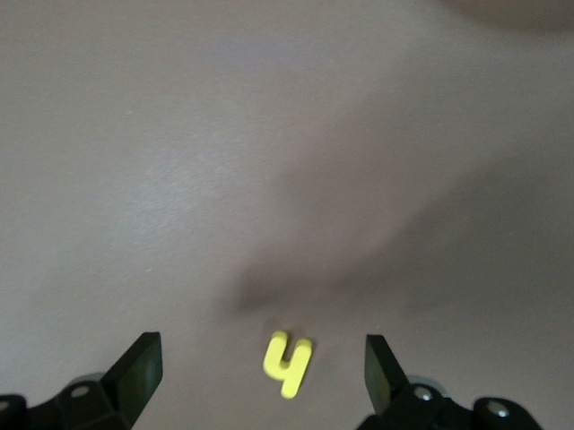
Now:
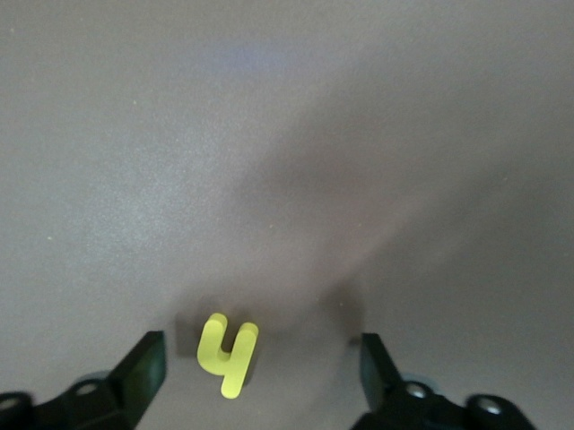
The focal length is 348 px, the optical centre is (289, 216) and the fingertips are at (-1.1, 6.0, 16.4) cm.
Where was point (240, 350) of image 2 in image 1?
[297, 360]
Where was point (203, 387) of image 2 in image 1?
[265, 390]
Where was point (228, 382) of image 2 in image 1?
[287, 385]
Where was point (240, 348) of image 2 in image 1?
[298, 358]
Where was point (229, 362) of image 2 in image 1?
[288, 369]
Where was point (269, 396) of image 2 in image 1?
[319, 397]
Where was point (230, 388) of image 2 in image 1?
[289, 390]
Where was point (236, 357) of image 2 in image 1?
[294, 366]
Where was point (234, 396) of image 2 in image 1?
[292, 397]
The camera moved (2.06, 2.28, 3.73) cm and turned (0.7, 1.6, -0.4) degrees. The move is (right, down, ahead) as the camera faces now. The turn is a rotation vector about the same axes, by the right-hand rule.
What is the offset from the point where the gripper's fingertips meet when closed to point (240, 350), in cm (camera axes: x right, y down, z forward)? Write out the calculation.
In image 1: (297, 360)
Lens distortion: small
Without the rotation = (297, 360) rotated by (-0.7, -1.6, 0.4) degrees = (286, 365)
Parallax in x = 286 - 240 = 46 px
Pixels from centre = 286 - 289 = -3 px
Depth = (focal length * move right - pixels from centre * move ahead) / parallax = (348 * 2.06 - (-3) * 3.73) / 46 = (716.88 - (-11.19)) / 46 = 728.07 / 46 = 15.8 cm
Right of the camera = (x - centre x) * depth / focal length = (240 - 289) * 15.8 / 348 = -2.2 cm
Down from the camera = (y - centre y) * depth / focal length = (350 - 216) * 15.8 / 348 = 6.1 cm
Offset = (right, down, depth) - fingertips = (-2.2, 6.1, 15.8) - (-1.1, 6.0, 16.4) = (-1.1, 0.1, -0.6) cm
Would the fingertips close on that exact spot? yes
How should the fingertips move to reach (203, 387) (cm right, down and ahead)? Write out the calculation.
In image 1: (265, 390)
Lens distortion: small
Without the rotation = (265, 390) rotated by (-0.7, -1.6, 0.4) degrees = (254, 396)
Parallax in x = 254 - 203 = 51 px
Pixels from centre = 254 - 289 = -35 px
Depth = (focal length * move right - pixels from centre * move ahead) / parallax = (348 * 2.06 - (-35) * 3.73) / 51 = (716.88 - (-130.55)) / 51 = 847.43 / 51 = 16.6 cm
Right of the camera = (x - centre x) * depth / focal length = (203 - 289) * 16.6 / 348 = -4.1 cm
Down from the camera = (y - centre y) * depth / focal length = (387 - 216) * 16.6 / 348 = 8.2 cm
Offset = (right, down, depth) - fingertips = (-4.1, 8.2, 16.6) - (-1.1, 6.0, 16.4) = (-3.0, 2.2, 0.2) cm
Would the fingertips close on that exact spot? no
